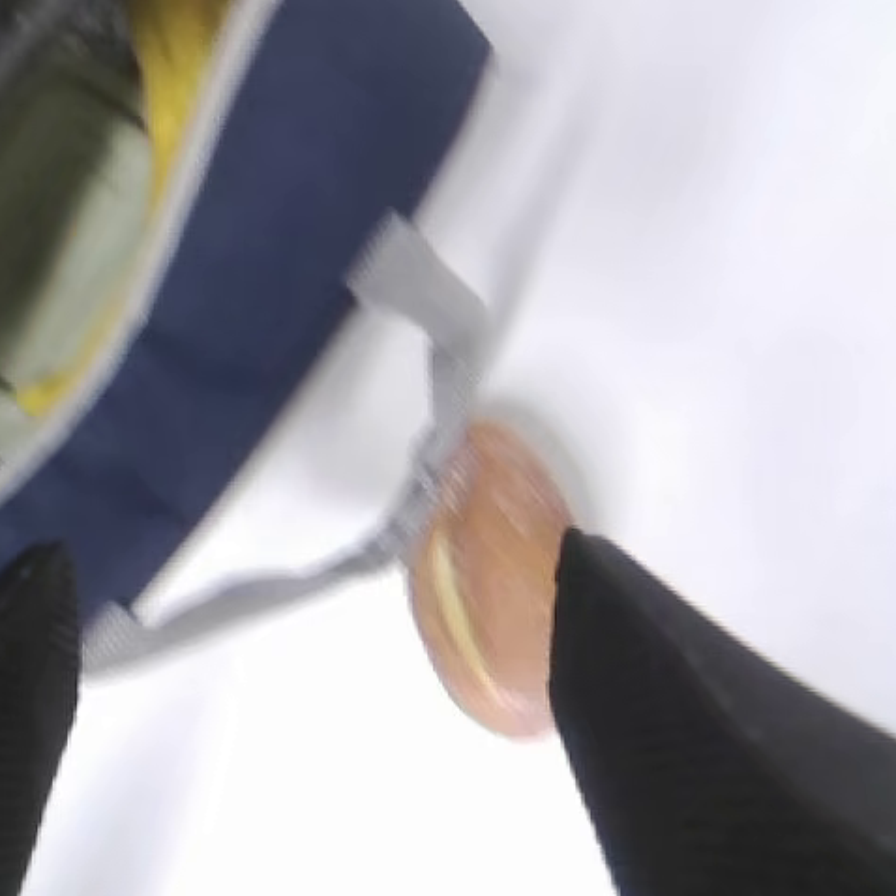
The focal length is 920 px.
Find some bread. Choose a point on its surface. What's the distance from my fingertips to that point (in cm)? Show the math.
Where the fingertips would meet: at (312, 604), depth ≈ 12.1 cm
Bread: at (480, 568), depth ≈ 30.9 cm
Forward = object depth - fingertip depth = 30.9 - 12.1 = 18.8 cm
Right of the fingertips ≈ 5.5 cm
Down from the fingertips ≈ 2.7 cm
Straight-line distance = sqrt(forward^2 + right^2 + down^2) = sqrt(18.8^2 + 5.5^2 + 2.7^2) = 19.8 cm
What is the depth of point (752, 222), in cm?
35.0
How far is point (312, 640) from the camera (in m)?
0.374
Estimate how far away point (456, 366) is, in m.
0.364
